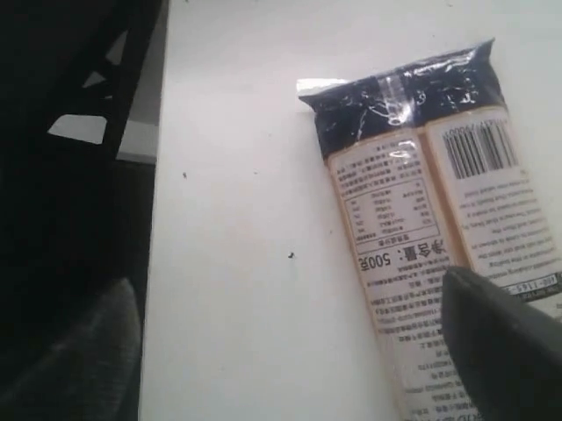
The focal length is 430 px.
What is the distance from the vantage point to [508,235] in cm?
18.5

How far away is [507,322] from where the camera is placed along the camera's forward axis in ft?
0.28

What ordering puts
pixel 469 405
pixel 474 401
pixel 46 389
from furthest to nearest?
pixel 469 405 → pixel 474 401 → pixel 46 389

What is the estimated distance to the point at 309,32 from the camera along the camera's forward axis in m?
0.24

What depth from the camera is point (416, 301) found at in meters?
0.19

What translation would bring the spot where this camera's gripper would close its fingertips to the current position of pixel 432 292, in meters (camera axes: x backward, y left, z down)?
(-0.066, -0.064, 0.009)

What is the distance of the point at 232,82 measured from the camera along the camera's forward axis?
244mm

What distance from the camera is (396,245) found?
19.2cm

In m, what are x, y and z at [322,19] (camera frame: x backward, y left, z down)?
(-0.245, -0.024, -0.097)

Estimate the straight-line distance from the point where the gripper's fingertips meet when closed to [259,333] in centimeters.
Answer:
10.4

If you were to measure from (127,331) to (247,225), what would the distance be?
12.1cm

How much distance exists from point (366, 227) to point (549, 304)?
0.08m

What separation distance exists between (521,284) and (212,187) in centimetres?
15.2

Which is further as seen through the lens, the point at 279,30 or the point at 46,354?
the point at 279,30

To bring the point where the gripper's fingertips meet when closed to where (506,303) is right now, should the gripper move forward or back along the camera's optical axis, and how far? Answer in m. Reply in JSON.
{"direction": "back", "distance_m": 0.026}

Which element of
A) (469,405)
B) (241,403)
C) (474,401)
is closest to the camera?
(474,401)

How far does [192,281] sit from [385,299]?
97 millimetres

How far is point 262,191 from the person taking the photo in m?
0.23

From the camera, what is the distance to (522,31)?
23.1 centimetres

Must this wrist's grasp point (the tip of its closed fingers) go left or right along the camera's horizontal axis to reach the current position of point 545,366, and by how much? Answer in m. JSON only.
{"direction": "right", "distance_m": 0.043}

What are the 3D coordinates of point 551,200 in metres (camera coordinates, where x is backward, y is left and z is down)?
(-0.212, -0.132, 0.004)

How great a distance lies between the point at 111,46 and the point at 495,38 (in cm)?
24.7

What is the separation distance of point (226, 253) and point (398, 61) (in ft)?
0.45

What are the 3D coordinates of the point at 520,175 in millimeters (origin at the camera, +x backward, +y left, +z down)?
(-193, -106, -7)

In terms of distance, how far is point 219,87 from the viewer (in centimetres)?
24.5

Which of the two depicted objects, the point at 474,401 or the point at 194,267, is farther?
the point at 194,267

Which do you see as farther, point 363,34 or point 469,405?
point 363,34
